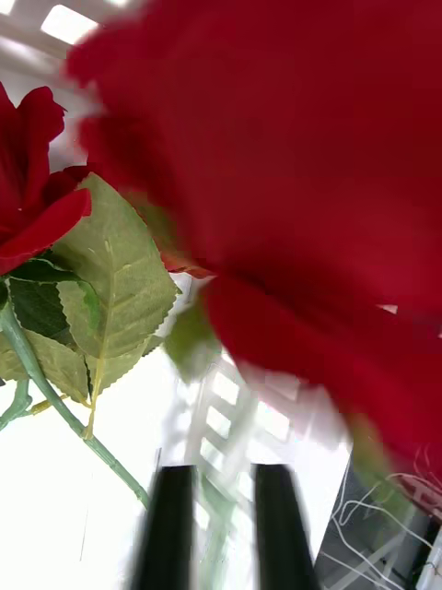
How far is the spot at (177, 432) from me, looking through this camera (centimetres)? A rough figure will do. 25
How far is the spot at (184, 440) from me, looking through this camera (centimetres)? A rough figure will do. 25
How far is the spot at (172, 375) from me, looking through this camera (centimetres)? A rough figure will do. 23
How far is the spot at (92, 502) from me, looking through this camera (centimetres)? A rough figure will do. 22
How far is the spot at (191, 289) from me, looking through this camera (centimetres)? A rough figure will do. 22
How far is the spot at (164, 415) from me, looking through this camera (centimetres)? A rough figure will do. 24
